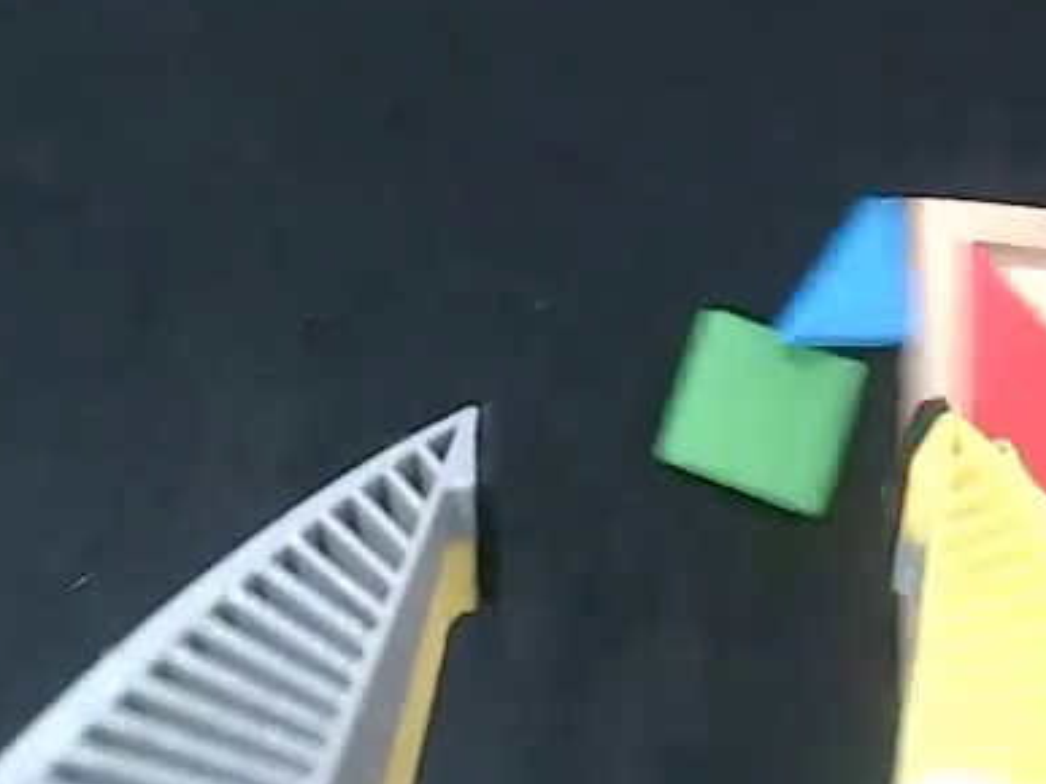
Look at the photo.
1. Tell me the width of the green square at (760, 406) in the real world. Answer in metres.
approximately 0.037 metres
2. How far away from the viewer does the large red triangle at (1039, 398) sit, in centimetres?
approximately 26.1 centimetres
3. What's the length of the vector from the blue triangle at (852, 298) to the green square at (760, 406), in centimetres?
approximately 3.3 centimetres
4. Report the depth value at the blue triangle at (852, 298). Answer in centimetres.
approximately 27.0 centimetres
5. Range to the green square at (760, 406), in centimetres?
approximately 26.1 centimetres
